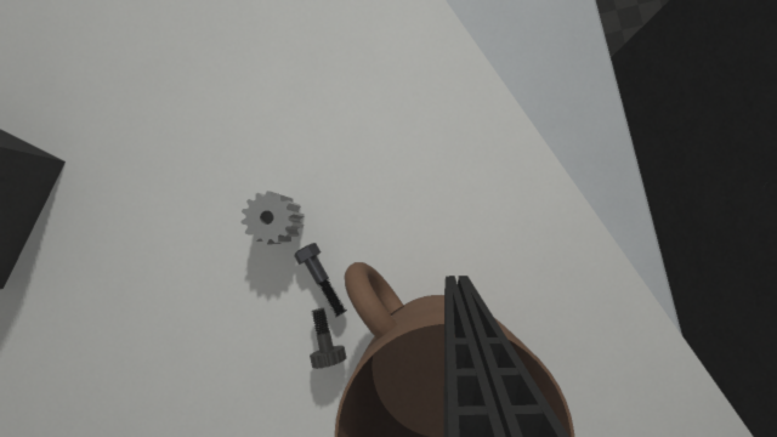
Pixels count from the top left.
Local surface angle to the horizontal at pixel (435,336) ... 0 deg
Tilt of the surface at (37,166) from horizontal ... 90 deg
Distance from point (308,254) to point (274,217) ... 27mm
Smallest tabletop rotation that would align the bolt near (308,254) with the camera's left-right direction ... 60 deg
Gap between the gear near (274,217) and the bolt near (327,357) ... 41mm
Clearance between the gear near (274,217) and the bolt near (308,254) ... 8mm
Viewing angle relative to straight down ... 5 deg
